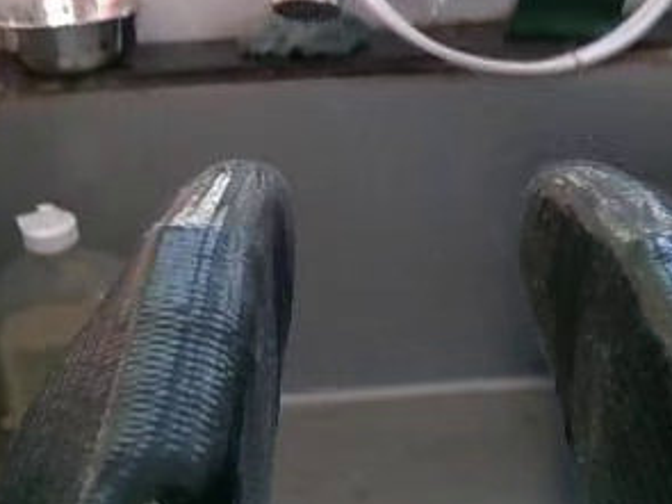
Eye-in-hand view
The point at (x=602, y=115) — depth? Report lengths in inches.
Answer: approximately 20.7in
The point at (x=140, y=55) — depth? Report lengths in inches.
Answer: approximately 21.1in
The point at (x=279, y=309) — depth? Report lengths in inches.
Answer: approximately 3.5in
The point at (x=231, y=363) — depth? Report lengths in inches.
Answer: approximately 2.5in
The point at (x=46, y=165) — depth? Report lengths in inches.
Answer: approximately 20.4in
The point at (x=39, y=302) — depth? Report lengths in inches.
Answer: approximately 19.8in
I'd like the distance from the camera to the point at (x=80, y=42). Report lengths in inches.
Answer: approximately 19.6in
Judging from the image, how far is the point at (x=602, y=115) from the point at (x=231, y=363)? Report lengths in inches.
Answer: approximately 19.6in
